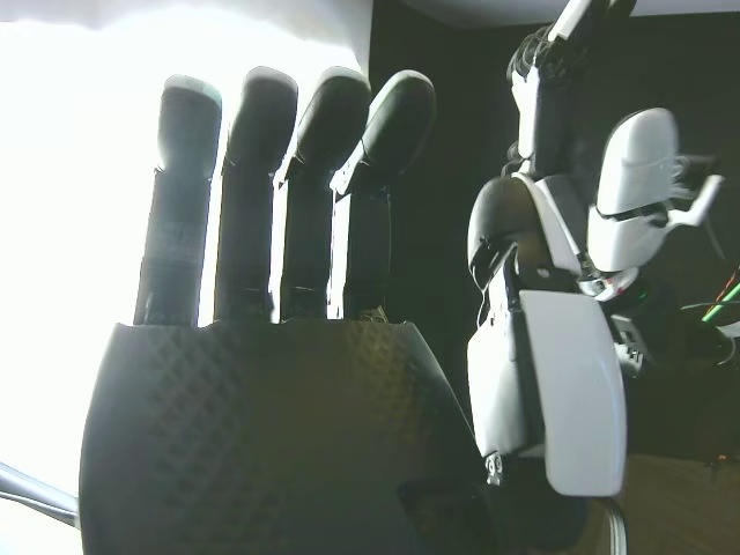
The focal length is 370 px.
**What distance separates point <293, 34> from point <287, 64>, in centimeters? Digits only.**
3.9

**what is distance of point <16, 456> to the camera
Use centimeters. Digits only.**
29.8

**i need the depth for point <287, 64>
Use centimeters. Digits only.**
45.4

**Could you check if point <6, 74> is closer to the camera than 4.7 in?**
no

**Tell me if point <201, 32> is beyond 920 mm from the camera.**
no

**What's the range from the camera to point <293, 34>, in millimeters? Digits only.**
451

